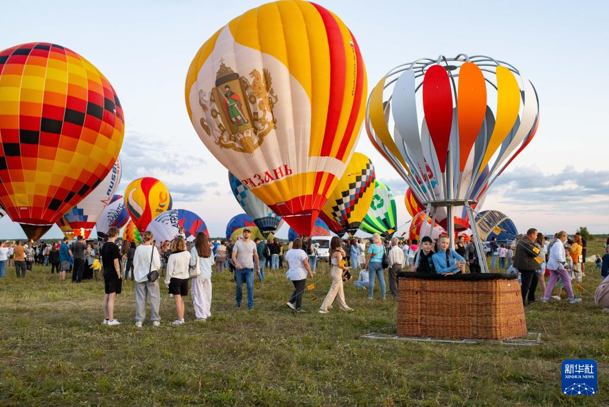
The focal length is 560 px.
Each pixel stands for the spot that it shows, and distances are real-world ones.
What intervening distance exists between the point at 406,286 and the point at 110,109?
615 inches

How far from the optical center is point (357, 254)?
21.5m

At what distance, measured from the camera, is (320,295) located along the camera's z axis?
1302 centimetres

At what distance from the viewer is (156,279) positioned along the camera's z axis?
29.4 ft

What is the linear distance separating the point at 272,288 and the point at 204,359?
28.2 feet

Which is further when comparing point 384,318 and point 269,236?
point 269,236

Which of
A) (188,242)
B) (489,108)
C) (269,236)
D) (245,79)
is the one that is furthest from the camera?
(269,236)

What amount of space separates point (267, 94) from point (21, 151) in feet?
27.1

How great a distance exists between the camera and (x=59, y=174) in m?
18.5

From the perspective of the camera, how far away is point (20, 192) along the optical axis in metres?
18.2

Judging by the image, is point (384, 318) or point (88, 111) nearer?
point (384, 318)

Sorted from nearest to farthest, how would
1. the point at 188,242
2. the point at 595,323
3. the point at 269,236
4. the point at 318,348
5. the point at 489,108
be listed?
the point at 318,348
the point at 595,323
the point at 489,108
the point at 188,242
the point at 269,236

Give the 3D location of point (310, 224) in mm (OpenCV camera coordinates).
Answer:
(176, 649, 17312)

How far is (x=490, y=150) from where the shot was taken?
9.80m

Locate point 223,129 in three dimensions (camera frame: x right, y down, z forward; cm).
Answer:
(-245, -226, 1684)

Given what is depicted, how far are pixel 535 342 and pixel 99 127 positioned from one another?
650 inches

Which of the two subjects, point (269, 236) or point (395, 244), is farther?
point (269, 236)

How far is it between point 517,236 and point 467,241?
421 inches

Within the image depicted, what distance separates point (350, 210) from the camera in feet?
101

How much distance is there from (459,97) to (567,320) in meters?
3.97

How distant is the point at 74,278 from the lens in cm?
1803

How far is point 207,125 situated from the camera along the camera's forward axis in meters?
17.3

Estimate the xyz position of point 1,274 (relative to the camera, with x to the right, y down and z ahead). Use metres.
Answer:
(-10.97, 2.56, 20.09)
